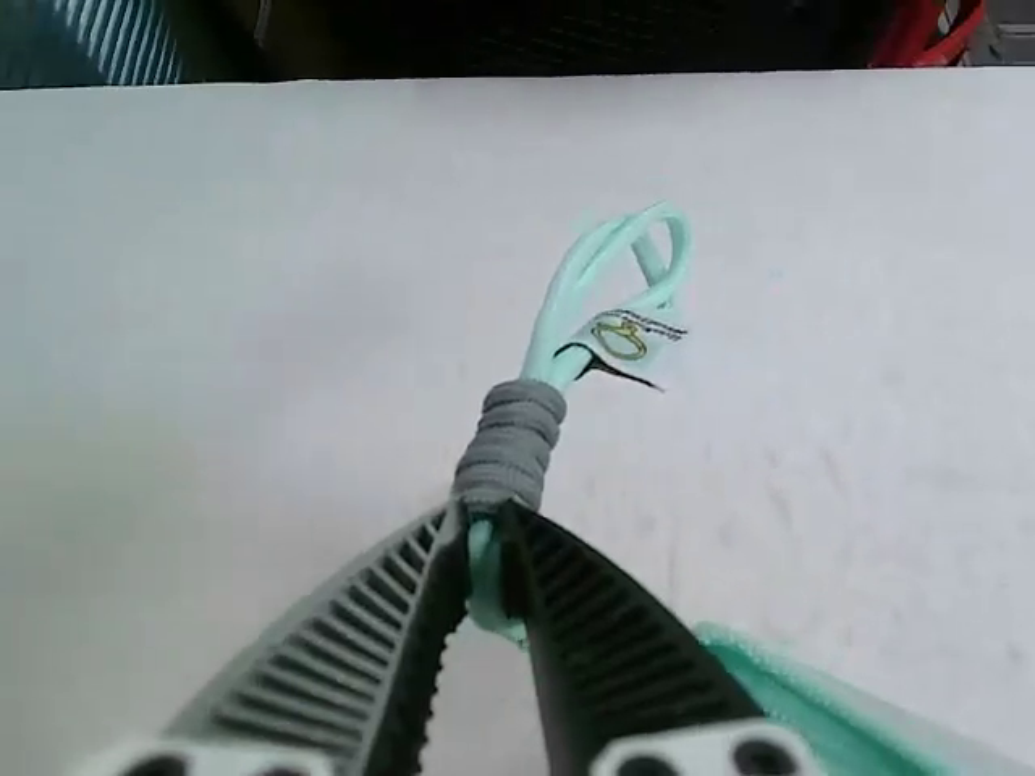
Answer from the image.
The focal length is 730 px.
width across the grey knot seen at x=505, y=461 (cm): 1.5
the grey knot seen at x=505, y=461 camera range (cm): 14.3
